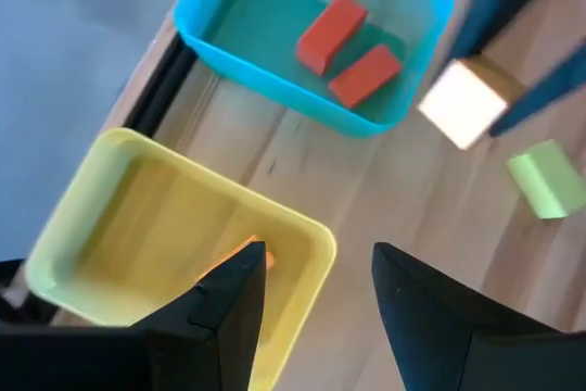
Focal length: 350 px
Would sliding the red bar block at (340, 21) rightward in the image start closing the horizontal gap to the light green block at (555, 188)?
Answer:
Yes.
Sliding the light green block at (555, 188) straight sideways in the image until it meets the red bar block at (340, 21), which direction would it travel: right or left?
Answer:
Left.
